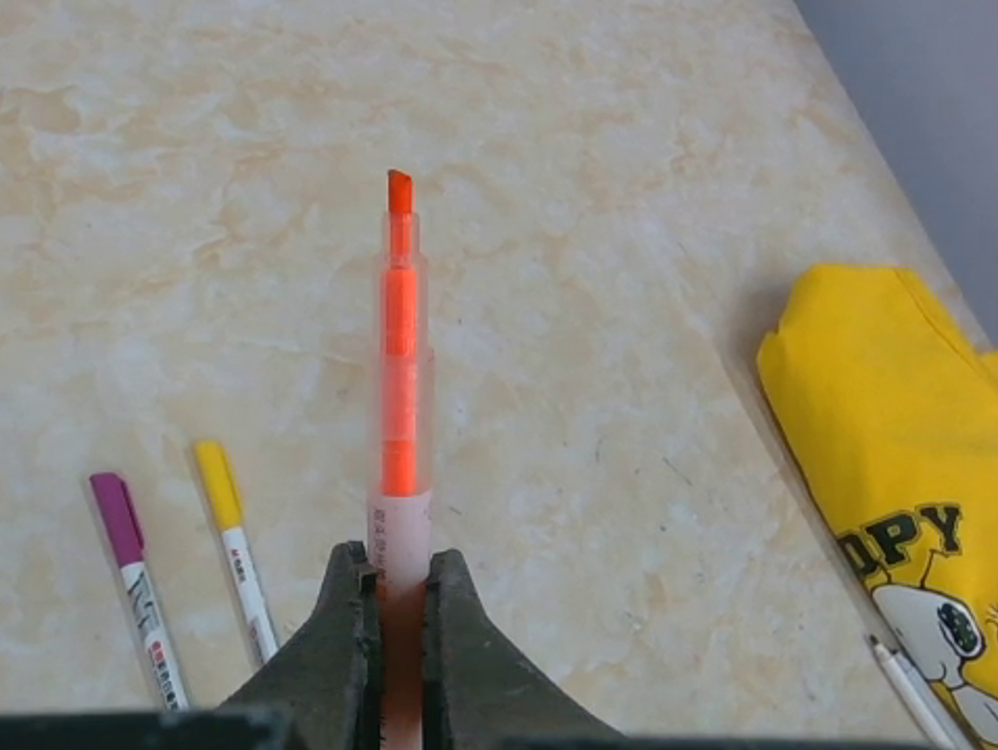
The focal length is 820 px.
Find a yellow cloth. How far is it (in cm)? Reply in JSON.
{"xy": [925, 441], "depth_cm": 50.3}
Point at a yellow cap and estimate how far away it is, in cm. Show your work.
Location: (216, 469)
Opposite edges: (207, 441), (232, 527)
Size in pixels = √((232 - 207)² + (527 - 441)²) = 90 px
Real size ≈ 4.1 cm
Distance from the camera = focal length × real size / size in pixels = 820 × 4.1 / 90 = 37.4 cm
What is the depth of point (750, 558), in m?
0.488
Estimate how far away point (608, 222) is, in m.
0.530
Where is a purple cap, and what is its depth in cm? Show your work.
Location: (109, 489)
Opposite edges: (105, 473), (133, 560)
Size in pixels = √((133 - 105)² + (560 - 473)²) = 91 px
Real size ≈ 4.0 cm
Distance from the camera = focal length × real size / size in pixels = 820 × 4.0 / 91 = 36.0 cm
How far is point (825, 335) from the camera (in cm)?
50.5
